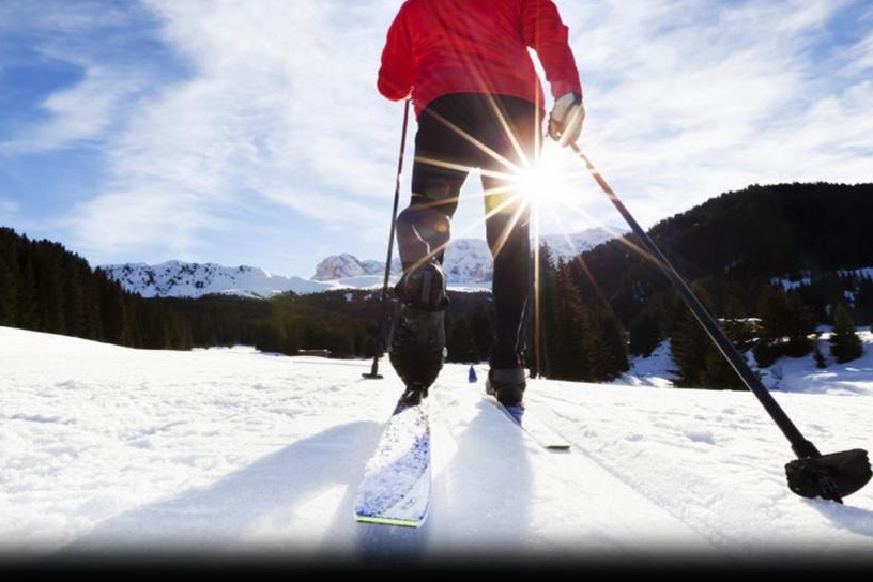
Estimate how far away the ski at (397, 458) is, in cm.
123.9
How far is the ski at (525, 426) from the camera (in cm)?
207.1
